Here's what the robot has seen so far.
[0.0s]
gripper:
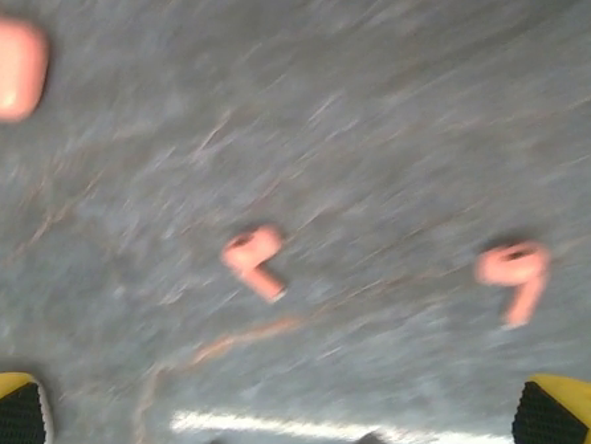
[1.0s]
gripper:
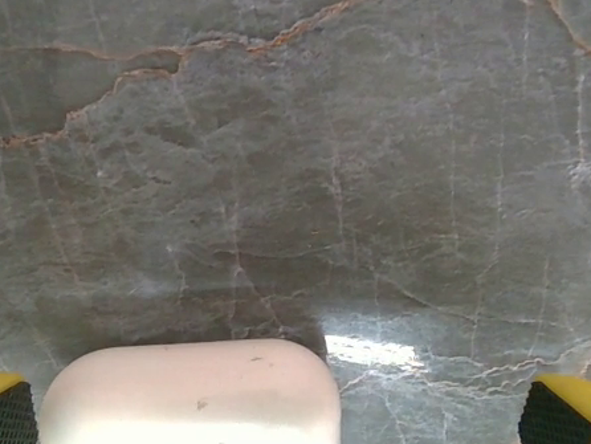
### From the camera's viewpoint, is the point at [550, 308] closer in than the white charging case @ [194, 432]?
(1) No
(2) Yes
(1)

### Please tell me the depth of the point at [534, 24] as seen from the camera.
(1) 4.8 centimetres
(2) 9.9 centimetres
(2)

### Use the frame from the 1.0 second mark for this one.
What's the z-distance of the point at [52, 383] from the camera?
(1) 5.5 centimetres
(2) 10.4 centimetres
(2)

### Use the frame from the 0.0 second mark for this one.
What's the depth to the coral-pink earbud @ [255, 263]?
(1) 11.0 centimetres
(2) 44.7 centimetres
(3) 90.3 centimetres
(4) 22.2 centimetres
(4)

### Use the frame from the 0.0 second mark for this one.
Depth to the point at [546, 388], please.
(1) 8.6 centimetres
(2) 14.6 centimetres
(1)

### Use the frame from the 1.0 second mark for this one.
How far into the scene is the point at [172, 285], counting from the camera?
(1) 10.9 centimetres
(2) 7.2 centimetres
(1)

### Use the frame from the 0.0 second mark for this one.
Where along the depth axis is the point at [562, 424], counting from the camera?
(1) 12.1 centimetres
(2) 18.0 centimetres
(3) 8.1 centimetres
(3)

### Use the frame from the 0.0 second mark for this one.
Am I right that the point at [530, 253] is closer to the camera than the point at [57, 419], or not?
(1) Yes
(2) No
(1)

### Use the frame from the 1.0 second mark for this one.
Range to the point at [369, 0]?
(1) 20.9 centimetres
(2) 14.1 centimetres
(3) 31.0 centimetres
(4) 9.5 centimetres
(4)

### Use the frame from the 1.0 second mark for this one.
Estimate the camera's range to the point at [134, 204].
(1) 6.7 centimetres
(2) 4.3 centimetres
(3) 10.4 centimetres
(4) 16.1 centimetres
(3)

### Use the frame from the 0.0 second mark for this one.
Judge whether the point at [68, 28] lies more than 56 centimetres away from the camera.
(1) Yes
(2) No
(2)

